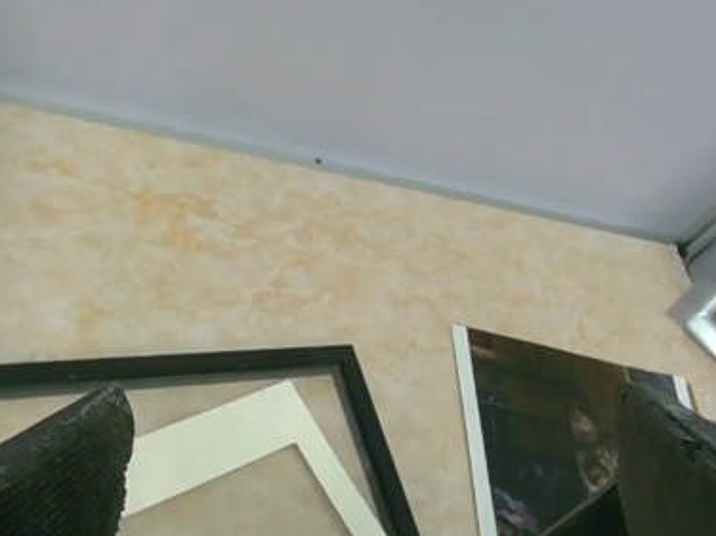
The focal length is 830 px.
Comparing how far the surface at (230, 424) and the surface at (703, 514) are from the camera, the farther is the surface at (230, 424).
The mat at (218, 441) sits 622 millimetres from the camera.
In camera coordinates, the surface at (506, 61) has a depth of 825 millimetres.
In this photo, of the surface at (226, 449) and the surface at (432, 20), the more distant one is the surface at (432, 20).
